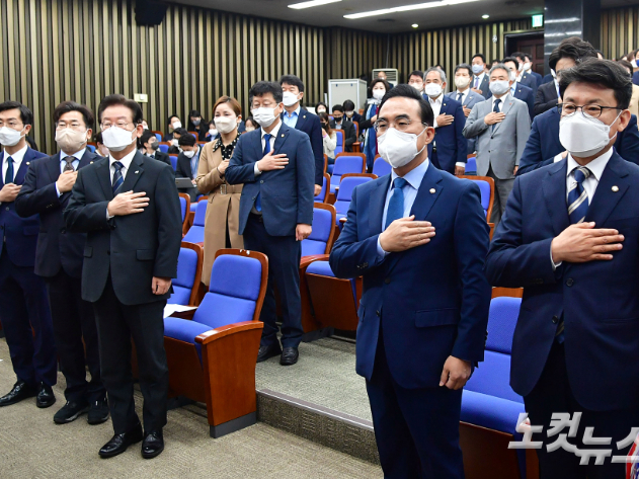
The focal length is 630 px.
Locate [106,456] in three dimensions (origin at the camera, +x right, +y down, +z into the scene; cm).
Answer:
(-90, 92, 265)

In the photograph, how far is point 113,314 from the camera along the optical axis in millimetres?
2601

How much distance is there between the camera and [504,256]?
58.4 inches

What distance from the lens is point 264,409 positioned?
298 cm

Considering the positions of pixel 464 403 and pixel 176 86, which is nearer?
pixel 464 403

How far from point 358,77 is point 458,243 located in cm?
1242

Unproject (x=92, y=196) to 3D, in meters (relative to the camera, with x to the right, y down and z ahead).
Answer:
(-0.96, -0.18, 2.64)

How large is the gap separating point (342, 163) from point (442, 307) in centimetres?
499

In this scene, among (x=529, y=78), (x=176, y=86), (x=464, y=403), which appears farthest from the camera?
(x=176, y=86)

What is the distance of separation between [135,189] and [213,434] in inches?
45.4

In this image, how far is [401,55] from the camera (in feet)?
47.6

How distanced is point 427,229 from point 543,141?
4.91ft

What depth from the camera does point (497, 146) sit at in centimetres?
434

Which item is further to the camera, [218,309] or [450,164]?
[450,164]

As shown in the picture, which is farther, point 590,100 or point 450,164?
point 450,164

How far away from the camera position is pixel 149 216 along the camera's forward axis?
2579mm

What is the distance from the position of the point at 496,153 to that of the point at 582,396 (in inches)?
125

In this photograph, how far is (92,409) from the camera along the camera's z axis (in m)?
3.04

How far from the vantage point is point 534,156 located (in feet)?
9.49

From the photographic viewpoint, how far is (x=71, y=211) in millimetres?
2595

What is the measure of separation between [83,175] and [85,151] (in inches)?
18.2

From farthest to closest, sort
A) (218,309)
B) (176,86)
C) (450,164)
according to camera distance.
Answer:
1. (176,86)
2. (450,164)
3. (218,309)

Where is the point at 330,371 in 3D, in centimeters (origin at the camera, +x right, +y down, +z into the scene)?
(6, 69, 332)
